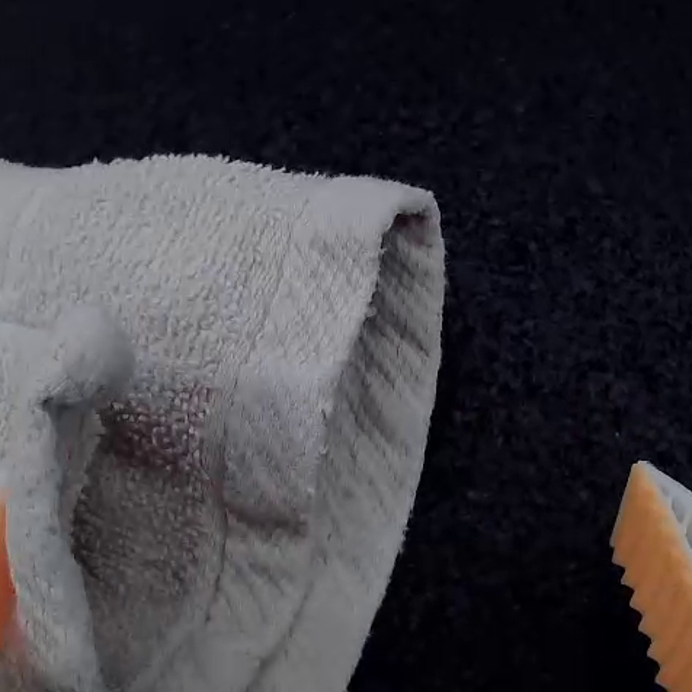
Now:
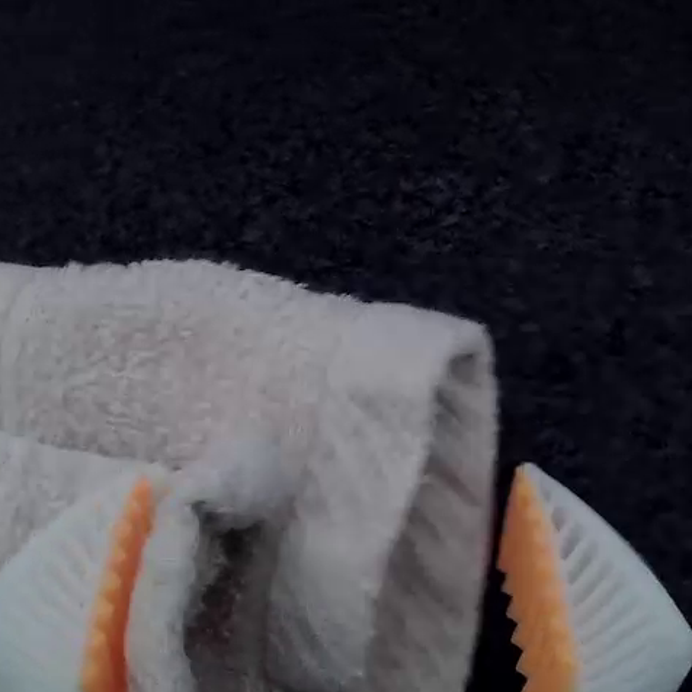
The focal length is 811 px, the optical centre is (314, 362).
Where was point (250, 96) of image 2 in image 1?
[283, 45]
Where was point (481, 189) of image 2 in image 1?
[467, 116]
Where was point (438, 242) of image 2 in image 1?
[425, 156]
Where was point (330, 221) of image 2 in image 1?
[338, 138]
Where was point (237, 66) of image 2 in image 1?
[275, 22]
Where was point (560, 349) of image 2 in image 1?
[520, 239]
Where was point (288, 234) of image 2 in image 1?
[303, 148]
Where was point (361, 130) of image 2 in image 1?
[370, 70]
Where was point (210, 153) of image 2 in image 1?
[246, 87]
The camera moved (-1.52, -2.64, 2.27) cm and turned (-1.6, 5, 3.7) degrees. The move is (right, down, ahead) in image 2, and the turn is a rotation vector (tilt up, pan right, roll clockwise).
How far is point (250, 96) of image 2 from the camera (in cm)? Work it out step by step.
Same point in image 1: (283, 45)
Lens distortion: too large to triangulate
Depth ≈ 15.2 cm
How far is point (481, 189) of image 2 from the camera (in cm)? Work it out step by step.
Same point in image 1: (467, 116)
Lens distortion: too large to triangulate
Depth ≈ 13.4 cm
